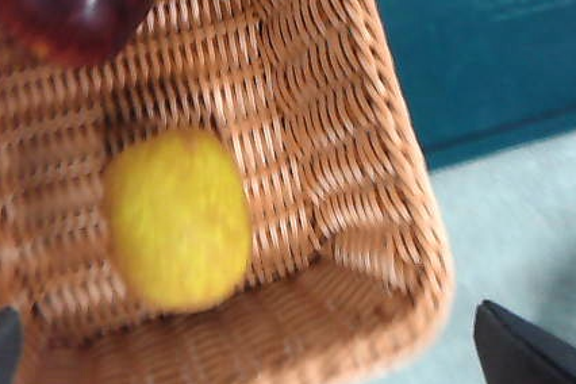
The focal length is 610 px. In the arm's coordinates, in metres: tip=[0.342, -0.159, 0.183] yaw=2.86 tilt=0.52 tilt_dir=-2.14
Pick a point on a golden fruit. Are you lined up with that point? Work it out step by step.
Golden fruit: pixel (176, 218)
Going straight down, the gripper lands at: (207, 293)
Offset right in the image ≈ -0.012 m
Offset up in the image ≈ 0.027 m
Image right, in the arm's axes = (cos(yaw), sin(yaw)) = (cos(2.86), sin(2.86)) = (-0.961, 0.278)
Image up, in the arm's axes = (-sin(yaw), cos(yaw)) = (-0.278, -0.961)
Move = offset right · image right + offset up · image up = -0.012 · (-0.961, 0.278) + 0.027 · (-0.278, -0.961) = (0.004, -0.029) m
Goal = tip + move = (0.342, -0.159) + (0.004, -0.029) = (0.346, -0.188) m
Distance to move = √(0.004² + (-0.029)²) = 0.029 m
Lined up (within 0.02 m)? 0.029 ≥ 0.02, so no
